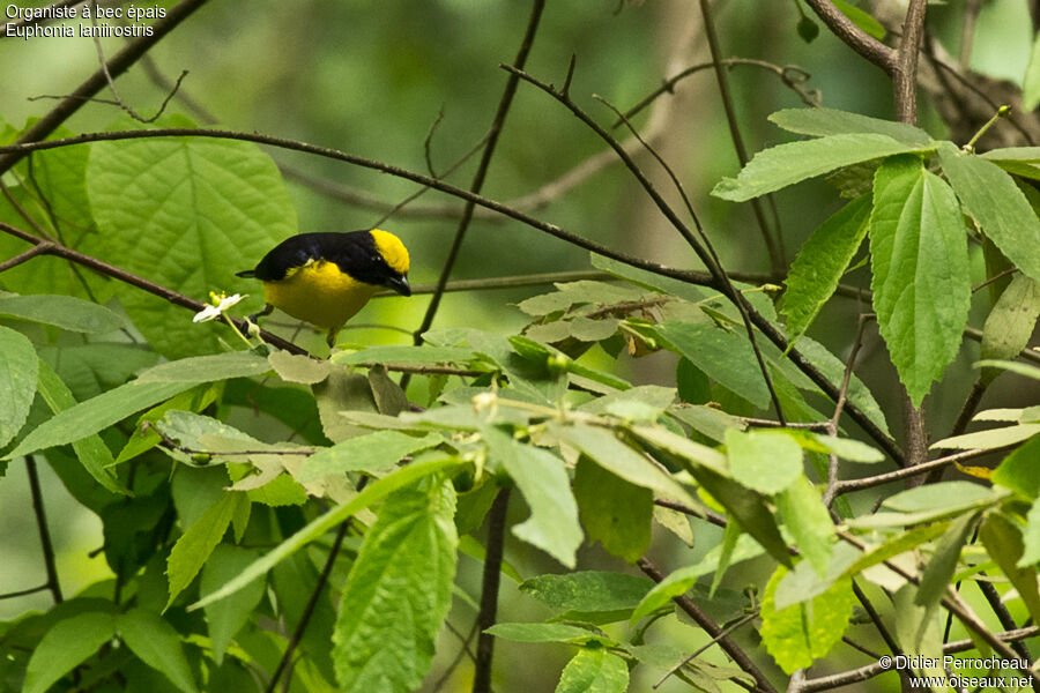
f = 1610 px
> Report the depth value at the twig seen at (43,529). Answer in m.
It's roughly 1.082 m from the lens.
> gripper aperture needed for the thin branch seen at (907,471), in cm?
It measures about 0.5 cm.
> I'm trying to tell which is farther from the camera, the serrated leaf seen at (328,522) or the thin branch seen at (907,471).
I'd go with the thin branch.
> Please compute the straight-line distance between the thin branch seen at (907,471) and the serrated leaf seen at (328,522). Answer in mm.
~306 mm
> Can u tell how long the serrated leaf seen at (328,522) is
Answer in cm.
Somewhere around 13.0 cm.
